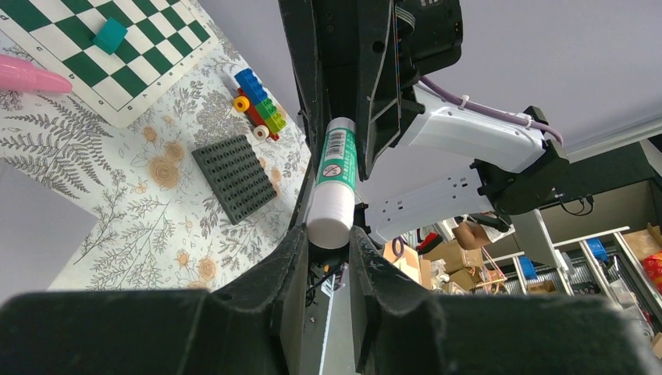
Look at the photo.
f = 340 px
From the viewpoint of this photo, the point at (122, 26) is 45.6 cm away.
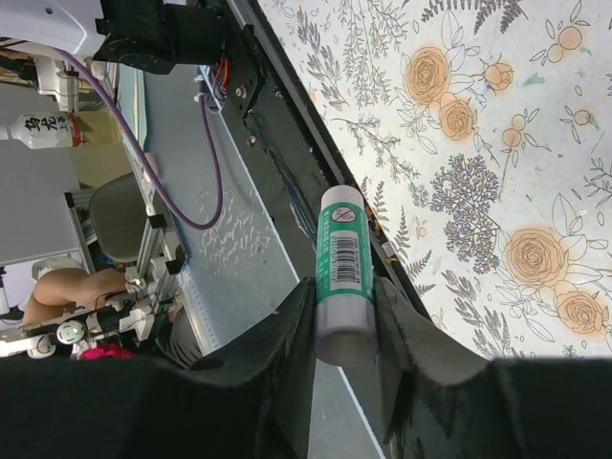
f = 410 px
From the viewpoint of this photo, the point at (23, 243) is 217.4 cm away.
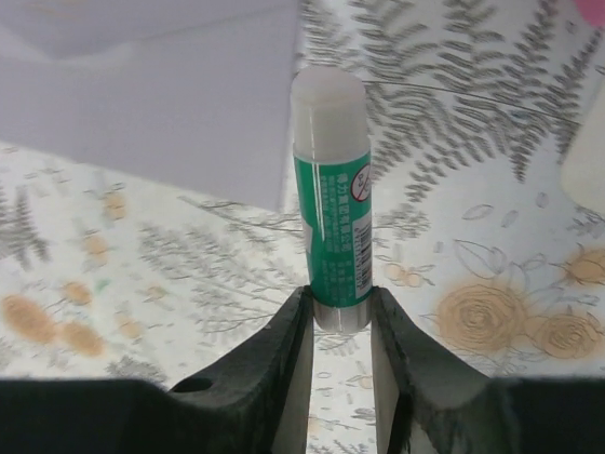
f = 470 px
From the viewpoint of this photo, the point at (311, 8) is 18.1 cm away.
